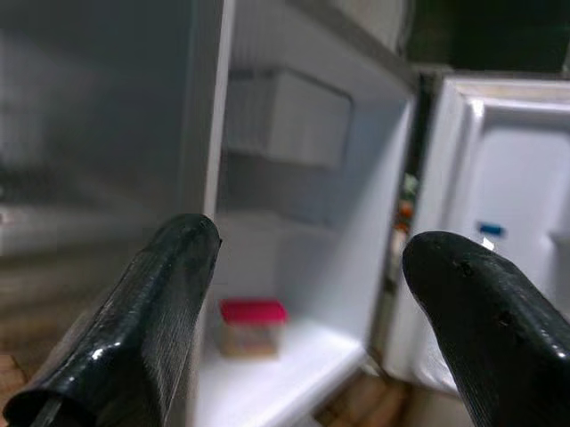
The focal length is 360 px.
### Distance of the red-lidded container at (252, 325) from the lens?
Its depth is about 494 mm.

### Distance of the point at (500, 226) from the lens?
Its depth is about 468 mm.

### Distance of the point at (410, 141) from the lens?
Its depth is about 482 mm.

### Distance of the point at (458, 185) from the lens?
Its depth is about 446 mm.

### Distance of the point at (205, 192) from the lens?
Its depth is about 212 mm.

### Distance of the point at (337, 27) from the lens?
Its depth is about 323 mm.

